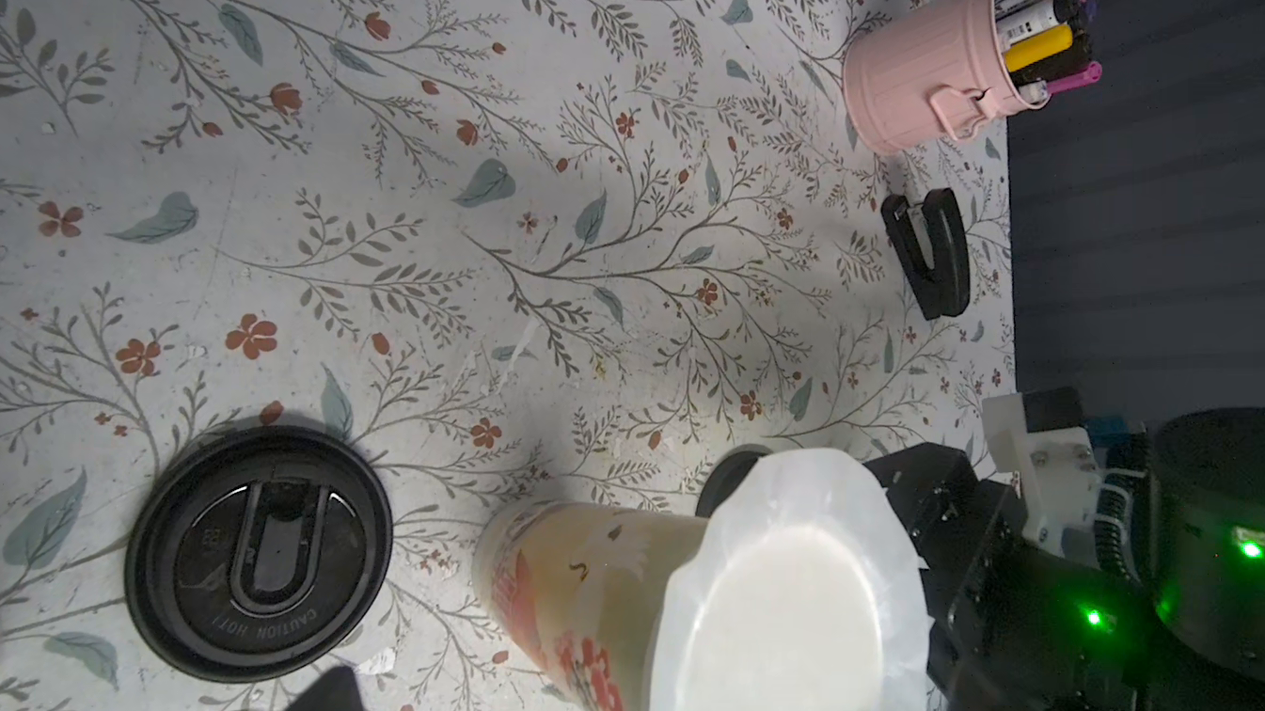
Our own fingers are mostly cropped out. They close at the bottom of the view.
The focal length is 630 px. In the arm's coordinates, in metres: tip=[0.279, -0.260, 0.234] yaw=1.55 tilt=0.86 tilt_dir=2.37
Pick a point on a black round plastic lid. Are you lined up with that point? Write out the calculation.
Black round plastic lid: pixel (265, 522)
Going straight down, the gripper lands at: (340, 523)
Offset right in the image ≈ -0.025 m
Offset up in the image ≈ 0.002 m
Image right, in the arm's axes = (cos(yaw), sin(yaw)) = (cos(1.55), sin(1.55)) = (0.021, 1.000)
Image up, in the arm's axes = (-sin(yaw), cos(yaw)) = (-1.000, 0.021)
Move = offset right * image right + offset up * image up = -0.025 * (0.021, 1.000) + 0.002 * (-1.000, 0.021) = (-0.003, -0.025) m
Goal = tip + move = (0.279, -0.260) + (-0.003, -0.025) = (0.276, -0.285) m
Length of the move = sqrt((-0.003)^2 + (-0.025)^2) = 0.025 m
Lined up (within 0.02 m)? 0.025 >= 0.02, so no
